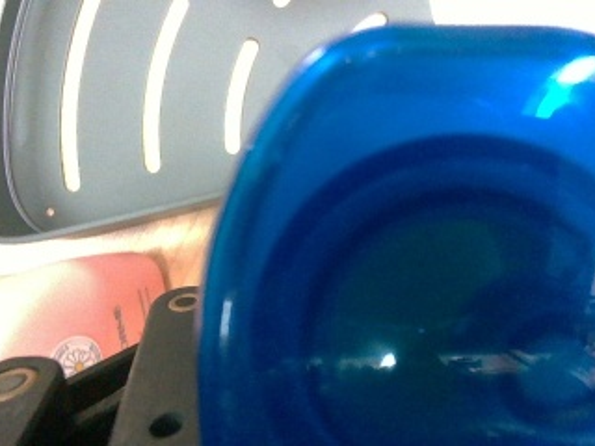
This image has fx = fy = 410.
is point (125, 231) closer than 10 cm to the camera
Nope

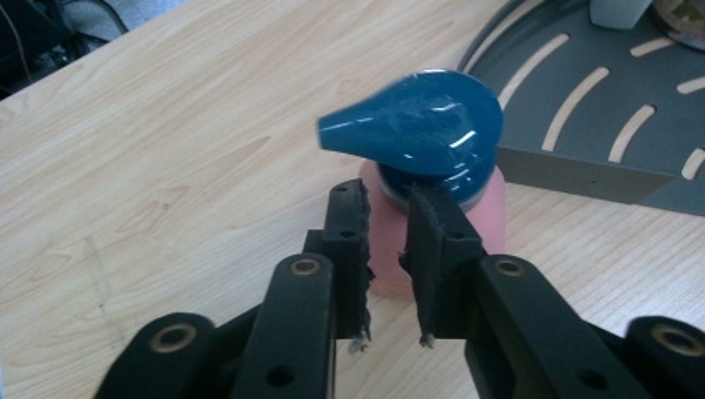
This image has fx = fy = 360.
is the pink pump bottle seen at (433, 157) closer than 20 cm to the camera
Yep

